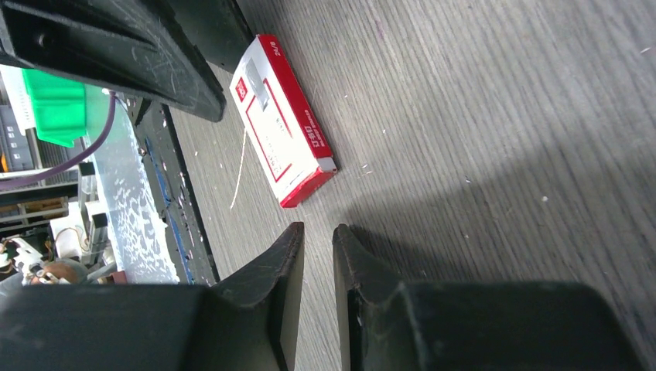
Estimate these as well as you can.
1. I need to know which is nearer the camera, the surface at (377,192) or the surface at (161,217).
surface at (377,192)
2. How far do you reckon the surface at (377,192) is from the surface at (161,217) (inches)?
11.9
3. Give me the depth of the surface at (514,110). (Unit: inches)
3.5
